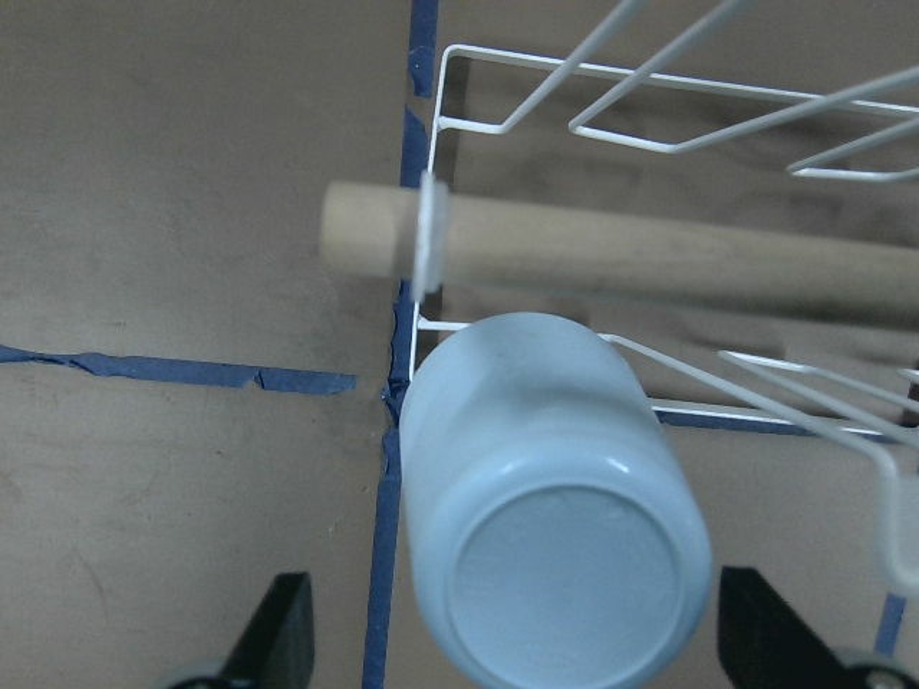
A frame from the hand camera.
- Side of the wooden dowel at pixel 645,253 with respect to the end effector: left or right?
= right
